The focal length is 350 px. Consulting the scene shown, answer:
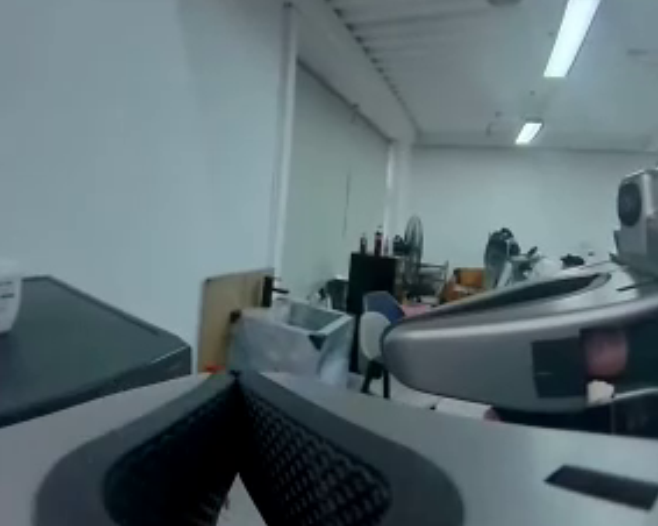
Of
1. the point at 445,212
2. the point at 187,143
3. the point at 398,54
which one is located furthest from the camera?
the point at 445,212

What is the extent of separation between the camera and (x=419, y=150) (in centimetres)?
521.6

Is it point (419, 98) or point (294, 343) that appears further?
point (419, 98)

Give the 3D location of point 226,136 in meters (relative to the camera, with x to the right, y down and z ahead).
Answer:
(-0.481, -0.614, 1.570)

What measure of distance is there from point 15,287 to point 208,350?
1.376m

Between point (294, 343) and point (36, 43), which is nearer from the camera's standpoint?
point (36, 43)

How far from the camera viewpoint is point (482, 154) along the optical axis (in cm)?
498.6

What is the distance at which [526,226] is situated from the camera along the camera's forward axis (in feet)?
15.951

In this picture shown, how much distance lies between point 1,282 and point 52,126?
2.447 ft

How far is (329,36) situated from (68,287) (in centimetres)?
243.0

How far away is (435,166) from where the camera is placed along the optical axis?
5.166 m

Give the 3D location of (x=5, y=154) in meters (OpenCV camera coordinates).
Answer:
(-0.895, -0.279, 0.681)

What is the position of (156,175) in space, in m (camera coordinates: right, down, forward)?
(-0.664, -0.332, 1.222)

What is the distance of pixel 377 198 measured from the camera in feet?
15.072

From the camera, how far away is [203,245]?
1.551 meters

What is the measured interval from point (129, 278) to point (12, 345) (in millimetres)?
914

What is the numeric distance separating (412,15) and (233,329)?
253.2 centimetres

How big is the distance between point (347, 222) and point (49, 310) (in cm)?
327.7

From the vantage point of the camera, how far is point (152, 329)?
0.524 metres

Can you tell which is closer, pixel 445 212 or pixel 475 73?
pixel 475 73

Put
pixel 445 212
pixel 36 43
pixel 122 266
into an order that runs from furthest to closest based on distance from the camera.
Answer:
pixel 445 212 → pixel 122 266 → pixel 36 43

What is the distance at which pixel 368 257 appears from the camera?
9.728ft

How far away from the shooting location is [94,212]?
1.000 metres
